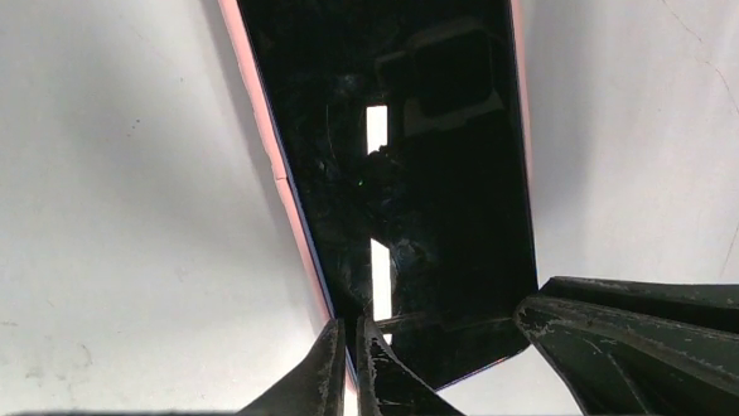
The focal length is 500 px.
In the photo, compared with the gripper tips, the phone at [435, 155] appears higher.
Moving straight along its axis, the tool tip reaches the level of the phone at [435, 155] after 31 millimetres.
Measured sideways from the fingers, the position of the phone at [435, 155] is 25 millimetres to the right.
